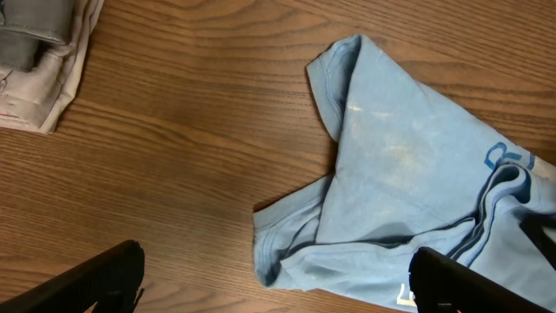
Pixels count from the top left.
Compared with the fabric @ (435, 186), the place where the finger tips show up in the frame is lower.
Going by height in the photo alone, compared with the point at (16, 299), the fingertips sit higher.
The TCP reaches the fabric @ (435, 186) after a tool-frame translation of 14.6 cm right, 6.7 cm down and 15.3 cm forward.
